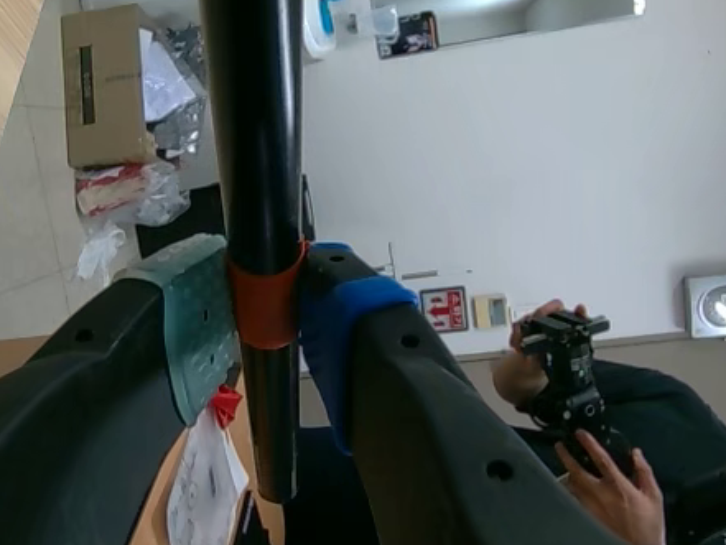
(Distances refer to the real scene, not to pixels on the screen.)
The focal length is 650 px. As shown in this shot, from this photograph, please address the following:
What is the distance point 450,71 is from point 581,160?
53.5cm

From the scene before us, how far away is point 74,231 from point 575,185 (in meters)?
1.602

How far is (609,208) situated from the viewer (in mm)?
2219

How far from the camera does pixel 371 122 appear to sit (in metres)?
2.210

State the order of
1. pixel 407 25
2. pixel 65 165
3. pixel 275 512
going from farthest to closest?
pixel 407 25, pixel 65 165, pixel 275 512

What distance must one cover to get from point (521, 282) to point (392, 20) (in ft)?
3.248

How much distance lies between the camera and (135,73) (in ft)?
5.783

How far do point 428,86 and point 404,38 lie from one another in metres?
0.182

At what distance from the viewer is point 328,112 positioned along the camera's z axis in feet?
7.252

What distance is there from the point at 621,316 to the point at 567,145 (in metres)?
0.624

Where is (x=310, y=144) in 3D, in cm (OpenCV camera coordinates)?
(-18.5, -45.0, 223.3)

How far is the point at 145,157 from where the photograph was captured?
1.788 metres

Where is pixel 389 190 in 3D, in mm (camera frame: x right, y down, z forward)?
(89, -288, 2247)

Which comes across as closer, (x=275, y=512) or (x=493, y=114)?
(x=275, y=512)

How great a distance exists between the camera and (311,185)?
7.410 feet

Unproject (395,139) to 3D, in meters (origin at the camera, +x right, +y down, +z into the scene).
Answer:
(0.111, -0.460, 2.215)

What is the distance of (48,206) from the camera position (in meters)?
1.639

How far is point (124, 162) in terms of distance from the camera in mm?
1803

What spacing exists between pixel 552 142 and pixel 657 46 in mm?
449

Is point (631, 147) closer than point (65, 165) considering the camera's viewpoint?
No

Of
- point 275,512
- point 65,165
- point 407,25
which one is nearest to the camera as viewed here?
point 275,512

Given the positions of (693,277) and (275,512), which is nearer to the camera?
(275,512)

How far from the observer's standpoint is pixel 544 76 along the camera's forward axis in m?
2.152
